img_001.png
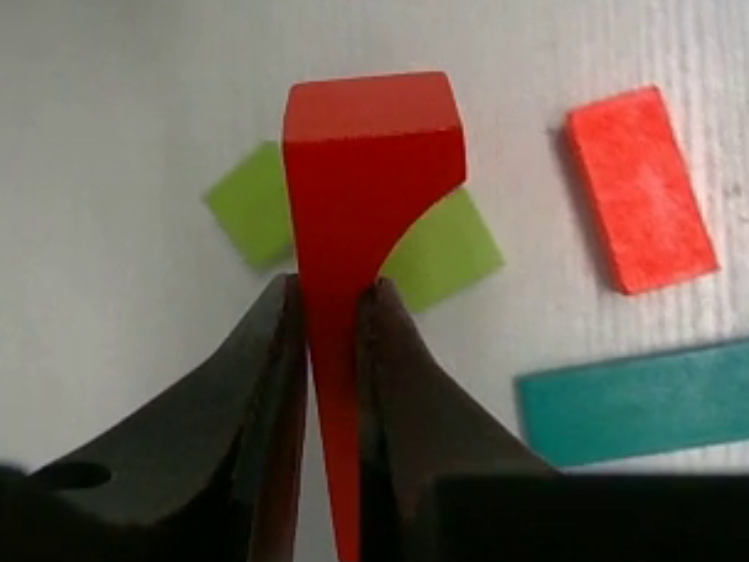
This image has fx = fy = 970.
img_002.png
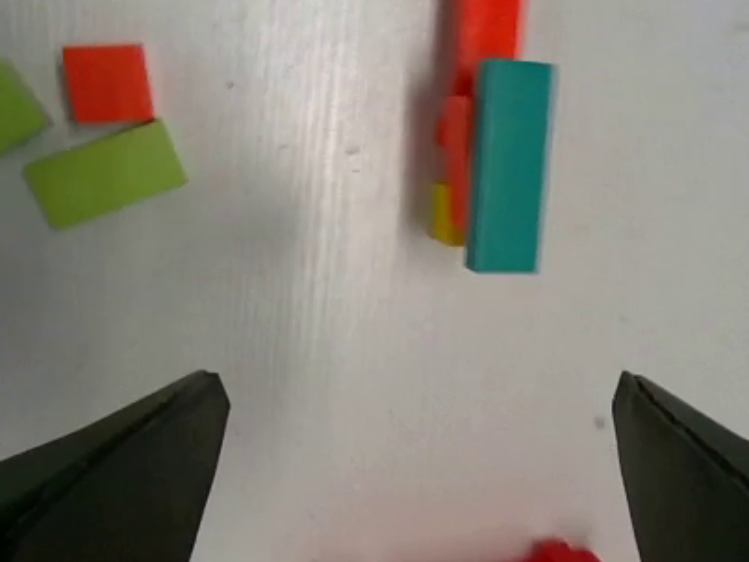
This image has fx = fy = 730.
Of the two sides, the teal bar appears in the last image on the right.
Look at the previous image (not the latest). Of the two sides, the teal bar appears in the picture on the right.
